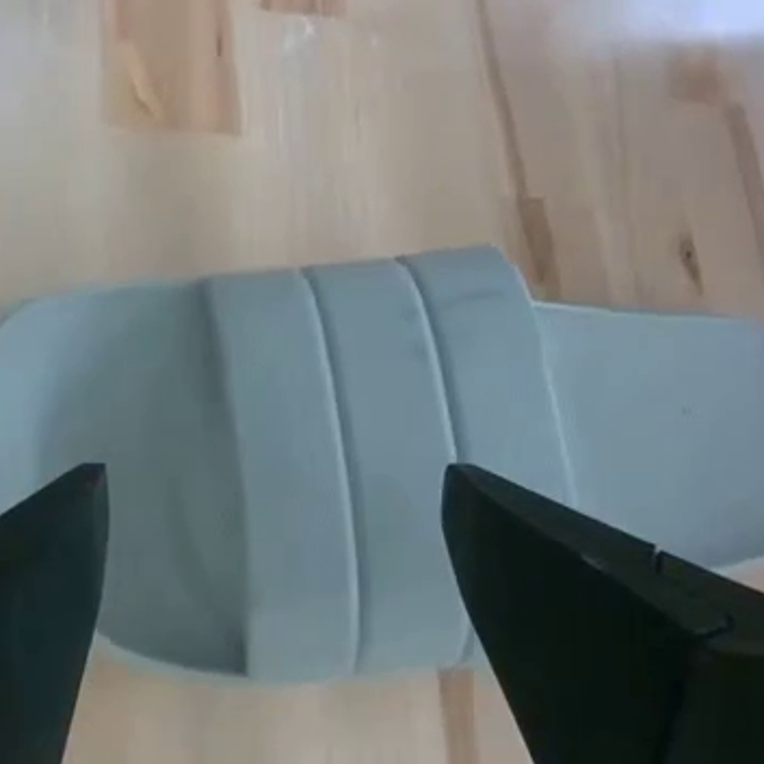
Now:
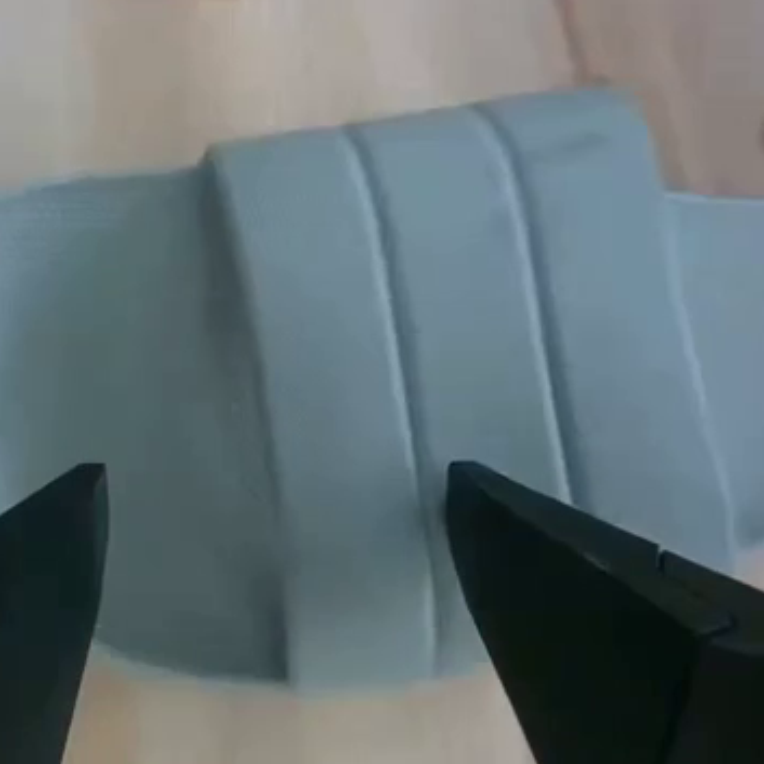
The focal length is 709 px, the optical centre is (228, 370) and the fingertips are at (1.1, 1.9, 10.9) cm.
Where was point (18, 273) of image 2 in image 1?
[62, 366]
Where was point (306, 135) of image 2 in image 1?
[275, 273]
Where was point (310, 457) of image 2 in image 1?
[270, 504]
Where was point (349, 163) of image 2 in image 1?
[306, 296]
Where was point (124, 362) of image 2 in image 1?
[137, 430]
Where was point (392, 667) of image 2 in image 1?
[325, 665]
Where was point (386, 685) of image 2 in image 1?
[320, 680]
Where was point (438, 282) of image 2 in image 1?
[368, 386]
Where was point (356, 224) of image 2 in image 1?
[310, 336]
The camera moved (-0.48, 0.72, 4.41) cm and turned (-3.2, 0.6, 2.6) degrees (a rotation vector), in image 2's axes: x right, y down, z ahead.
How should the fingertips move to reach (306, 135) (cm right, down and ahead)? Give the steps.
Match in image 1: (275, 273)
Lens distortion: small
Corrected for the turn = (275, 273) rotated by (3.2, -0.6, -2.6) degrees = (263, 231)
Shift in y = 231 - 135 = 96 px
Pixels from centre = 231 - 370 = -139 px
Depth = (focal length * move down - pixels from centre * move ahead) / shift = (709 * 0.72 - (-139) * 4.41) / 96 = (510.48 - (-612.99)) / 96 = 1123.47 / 96 = 11.7 cm
Right of the camera = (x - centre x) * depth / focal length = (306 - 228) * 11.7 / 709 = 1.3 cm
Down from the camera = (y - centre y) * depth / focal length = (135 - 370) * 11.7 / 709 = -3.9 cm
Offset = (right, down, depth) - fingertips = (1.3, -3.9, 11.7) - (1.1, 1.9, 10.9) = (0.2, -5.8, 0.8) cm
Would the fingertips close on that exact spot? no
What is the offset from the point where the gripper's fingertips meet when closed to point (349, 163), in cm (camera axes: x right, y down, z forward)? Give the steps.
Match in image 1: (306, 296)
Lens distortion: small
Corrected for the turn = (306, 296) rotated by (3.2, -0.6, -2.6) degrees = (295, 252)
Shift in y = 252 - 163 = 89 px
Pixels from centre = 252 - 370 = -118 px
Depth = (focal length * move down - pixels from centre * move ahead) / shift = (709 * 0.72 - (-118) * 4.41) / 89 = (510.48 - (-520.38)) / 89 = 1030.86 / 89 = 11.6 cm
Right of the camera = (x - centre x) * depth / focal length = (349 - 228) * 11.6 / 709 = 2.0 cm
Down from the camera = (y - centre y) * depth / focal length = (163 - 370) * 11.6 / 709 = -3.4 cm
Offset = (right, down, depth) - fingertips = (2.0, -3.4, 11.6) - (1.1, 1.9, 10.9) = (0.9, -5.3, 0.7) cm
Would the fingertips close on that exact spot? no
